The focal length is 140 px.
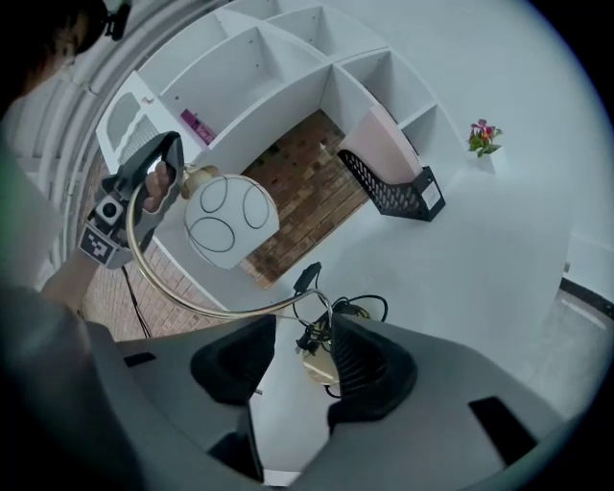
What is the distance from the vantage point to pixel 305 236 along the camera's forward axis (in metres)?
0.661

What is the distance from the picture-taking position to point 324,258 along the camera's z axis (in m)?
0.596

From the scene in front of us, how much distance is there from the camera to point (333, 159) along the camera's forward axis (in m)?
0.588

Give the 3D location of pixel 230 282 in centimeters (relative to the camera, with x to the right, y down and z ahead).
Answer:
(-26.4, 14.2, 47.2)

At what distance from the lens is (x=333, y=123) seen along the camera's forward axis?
0.543 m

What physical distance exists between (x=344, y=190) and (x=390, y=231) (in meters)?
0.293

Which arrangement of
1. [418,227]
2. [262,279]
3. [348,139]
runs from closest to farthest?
[418,227] → [348,139] → [262,279]

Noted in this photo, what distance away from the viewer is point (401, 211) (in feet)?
1.386

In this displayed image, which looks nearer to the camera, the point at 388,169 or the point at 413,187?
the point at 413,187

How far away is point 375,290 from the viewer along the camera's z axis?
0.322m

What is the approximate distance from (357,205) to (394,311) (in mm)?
512

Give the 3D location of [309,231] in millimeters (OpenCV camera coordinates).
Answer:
(19, -50, 658)

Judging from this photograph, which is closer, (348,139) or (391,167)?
(391,167)

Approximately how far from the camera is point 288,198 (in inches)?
24.14

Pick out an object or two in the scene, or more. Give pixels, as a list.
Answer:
- white globe shade (230, 222)
- tangled black cord (369, 305)

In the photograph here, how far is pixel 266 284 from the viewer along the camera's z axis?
70.3 centimetres

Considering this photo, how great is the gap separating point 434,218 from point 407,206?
8.6 cm

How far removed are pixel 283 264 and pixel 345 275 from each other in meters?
0.332
